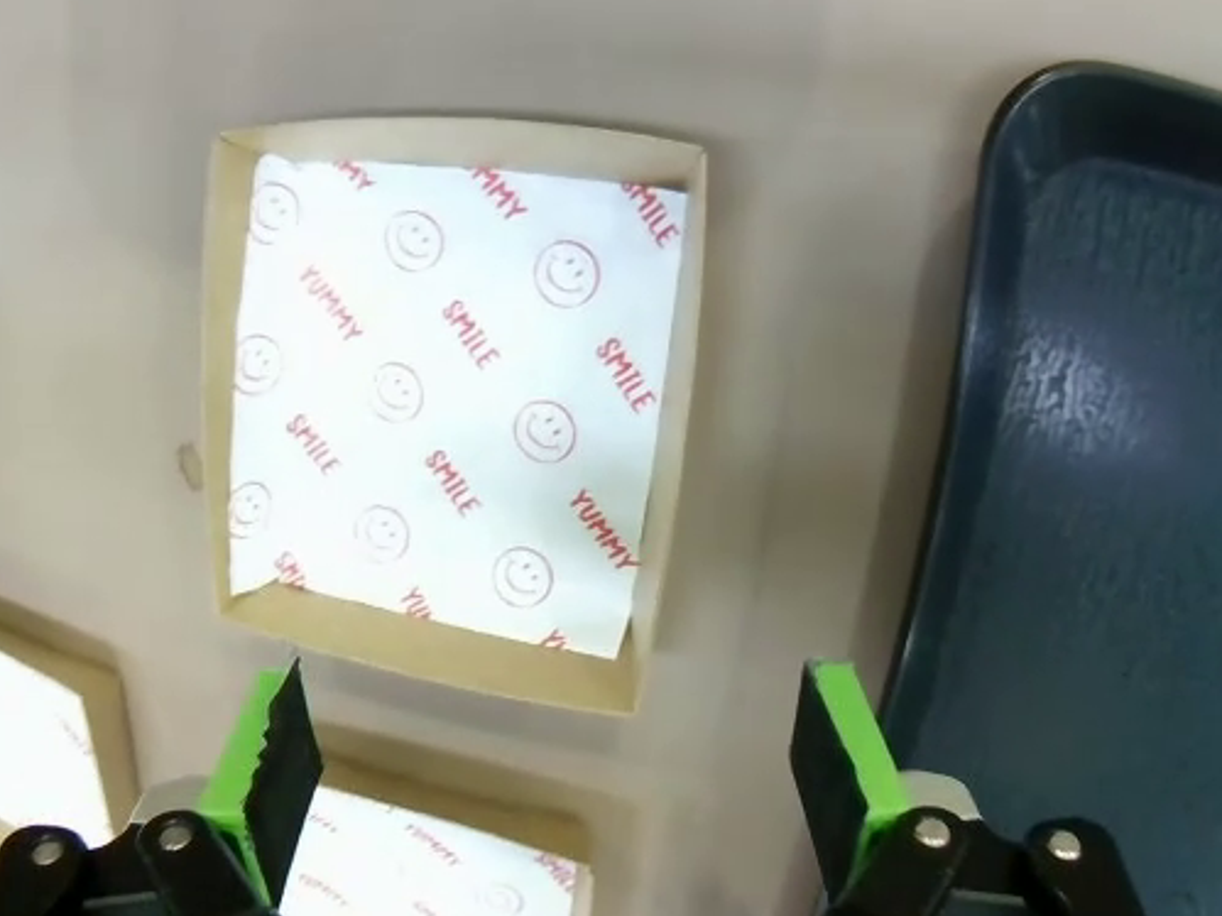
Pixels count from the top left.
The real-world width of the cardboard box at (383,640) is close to 5.4 inches.
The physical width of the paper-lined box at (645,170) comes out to 5.3 inches.
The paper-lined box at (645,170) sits 8.7 inches from the camera.
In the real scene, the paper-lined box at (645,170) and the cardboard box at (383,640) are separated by 6.0 inches, point to point.
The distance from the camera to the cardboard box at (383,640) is 10.0 inches.
